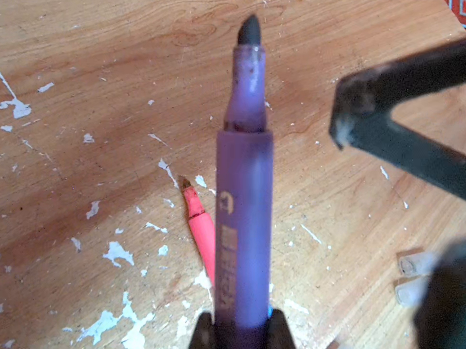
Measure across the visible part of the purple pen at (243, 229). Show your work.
Physical span ≈ 1.4 cm
Endpoints: (216, 229), (270, 230)
Span in pixels = sqrt((270 - 216)^2 + (230 - 229)^2) = 54 px
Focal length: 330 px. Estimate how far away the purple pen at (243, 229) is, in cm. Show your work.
Distance from the camera = focal length * physical span / span in pixels = 330 * 1.4 / 54 = 8.6 cm
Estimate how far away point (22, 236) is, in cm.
18.5
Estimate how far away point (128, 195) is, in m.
0.214
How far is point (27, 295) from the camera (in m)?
0.177
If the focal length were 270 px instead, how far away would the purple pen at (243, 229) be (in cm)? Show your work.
Distance from the camera = focal length * physical span / span in pixels = 270 * 1.4 / 54 = 7.0 cm
